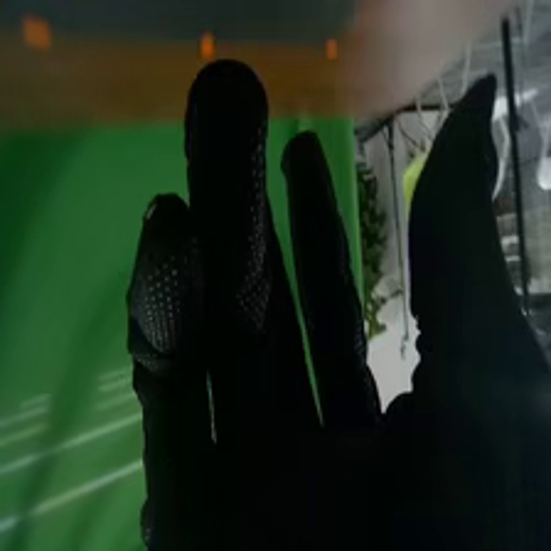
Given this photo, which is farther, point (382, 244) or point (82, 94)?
point (382, 244)

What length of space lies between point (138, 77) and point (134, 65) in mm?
17

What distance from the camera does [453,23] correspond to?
0.36 m

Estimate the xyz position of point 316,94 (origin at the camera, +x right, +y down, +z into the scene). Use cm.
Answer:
(5.8, -15.6, 43.0)

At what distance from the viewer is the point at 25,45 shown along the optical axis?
0.25 metres

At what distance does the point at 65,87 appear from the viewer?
0.30 metres

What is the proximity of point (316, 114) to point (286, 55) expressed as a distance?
0.500ft

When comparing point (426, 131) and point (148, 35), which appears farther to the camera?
point (426, 131)

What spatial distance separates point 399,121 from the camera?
96.28 inches

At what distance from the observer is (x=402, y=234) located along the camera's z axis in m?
2.64

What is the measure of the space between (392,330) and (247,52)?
2.91 m

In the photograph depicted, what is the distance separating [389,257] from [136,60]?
2773 mm

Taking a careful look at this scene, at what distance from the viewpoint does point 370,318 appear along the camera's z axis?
9.705ft

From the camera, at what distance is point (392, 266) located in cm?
277.0

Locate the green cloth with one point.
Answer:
(67, 271)

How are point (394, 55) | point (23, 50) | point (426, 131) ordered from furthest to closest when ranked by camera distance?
point (426, 131) > point (394, 55) > point (23, 50)

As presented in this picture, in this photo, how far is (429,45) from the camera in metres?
0.39

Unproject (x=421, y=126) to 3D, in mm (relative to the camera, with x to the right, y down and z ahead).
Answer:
(1239, -715, 2386)
